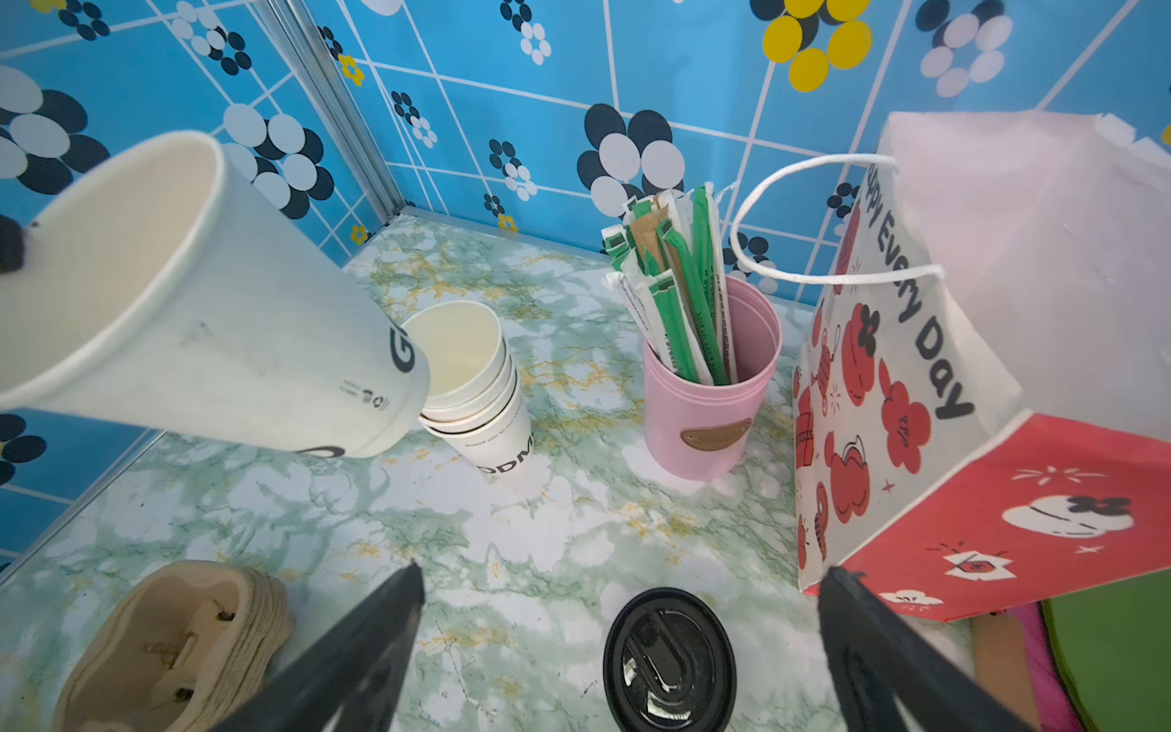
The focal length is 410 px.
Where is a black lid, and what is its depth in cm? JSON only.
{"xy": [668, 662], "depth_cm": 27.3}
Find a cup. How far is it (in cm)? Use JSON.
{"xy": [701, 418], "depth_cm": 30.4}
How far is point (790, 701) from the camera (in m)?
0.30
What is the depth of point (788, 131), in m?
0.41
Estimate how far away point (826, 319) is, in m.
0.33
